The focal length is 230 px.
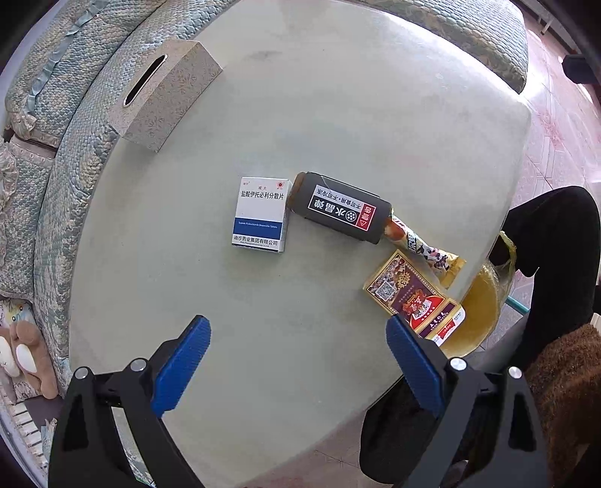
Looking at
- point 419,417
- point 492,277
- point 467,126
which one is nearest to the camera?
point 467,126

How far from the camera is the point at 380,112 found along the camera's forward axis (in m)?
0.25

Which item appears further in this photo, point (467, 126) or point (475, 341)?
point (475, 341)

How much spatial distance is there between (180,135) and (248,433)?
51.9 cm

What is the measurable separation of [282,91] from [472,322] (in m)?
0.63

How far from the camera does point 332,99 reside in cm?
26.2

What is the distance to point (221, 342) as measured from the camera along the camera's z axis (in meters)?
0.30

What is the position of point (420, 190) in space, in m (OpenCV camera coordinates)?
(0.151, -0.076, 0.247)

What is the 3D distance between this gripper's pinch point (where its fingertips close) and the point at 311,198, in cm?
14.9

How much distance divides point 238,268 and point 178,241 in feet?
0.36

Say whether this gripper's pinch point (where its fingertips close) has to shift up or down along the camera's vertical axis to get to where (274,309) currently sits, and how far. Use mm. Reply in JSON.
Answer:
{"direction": "down", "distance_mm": 37}

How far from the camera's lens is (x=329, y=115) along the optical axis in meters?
0.26

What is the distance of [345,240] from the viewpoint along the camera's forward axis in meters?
0.27

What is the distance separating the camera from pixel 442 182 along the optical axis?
0.24 metres

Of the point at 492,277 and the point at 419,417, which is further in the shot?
the point at 492,277

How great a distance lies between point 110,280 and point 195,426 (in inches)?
13.45

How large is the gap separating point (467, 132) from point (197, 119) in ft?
1.35

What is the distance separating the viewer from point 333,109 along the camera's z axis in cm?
26.3

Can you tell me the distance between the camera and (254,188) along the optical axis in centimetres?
26.4

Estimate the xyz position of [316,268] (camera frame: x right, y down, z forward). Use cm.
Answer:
(2.2, 1.9, 27.5)

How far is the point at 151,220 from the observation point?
32.4 centimetres

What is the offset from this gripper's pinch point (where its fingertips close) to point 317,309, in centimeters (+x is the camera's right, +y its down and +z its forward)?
(2.5, 3.5, 14.6)

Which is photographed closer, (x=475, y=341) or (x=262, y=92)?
(x=262, y=92)

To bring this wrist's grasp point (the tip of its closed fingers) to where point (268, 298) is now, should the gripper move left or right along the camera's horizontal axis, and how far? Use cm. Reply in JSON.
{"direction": "left", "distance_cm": 3.6}

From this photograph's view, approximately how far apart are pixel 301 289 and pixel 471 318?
1.568ft

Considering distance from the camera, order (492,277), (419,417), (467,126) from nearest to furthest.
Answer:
(467,126), (419,417), (492,277)

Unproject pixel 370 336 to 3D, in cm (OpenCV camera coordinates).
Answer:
(9.1, 10.5, 26.5)
